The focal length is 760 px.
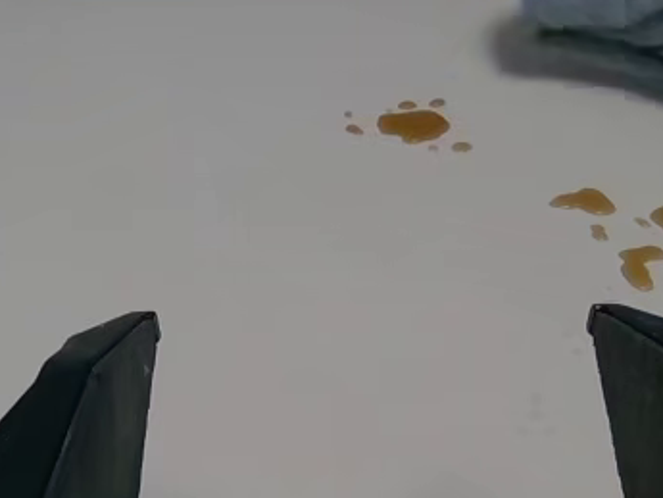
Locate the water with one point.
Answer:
(414,124)

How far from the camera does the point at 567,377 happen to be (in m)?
0.227

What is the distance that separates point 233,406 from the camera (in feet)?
0.709

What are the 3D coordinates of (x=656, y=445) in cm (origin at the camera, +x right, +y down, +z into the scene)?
(4.2, 2.5, 9.6)

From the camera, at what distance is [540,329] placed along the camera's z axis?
245 mm

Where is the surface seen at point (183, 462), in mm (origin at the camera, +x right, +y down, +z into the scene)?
(-40, 57, 199)

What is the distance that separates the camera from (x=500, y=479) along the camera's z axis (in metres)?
0.196

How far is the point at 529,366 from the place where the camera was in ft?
0.758

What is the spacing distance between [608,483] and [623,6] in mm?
271

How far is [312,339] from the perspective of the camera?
0.787 ft

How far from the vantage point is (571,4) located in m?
0.399

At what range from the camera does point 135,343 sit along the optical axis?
0.113 meters
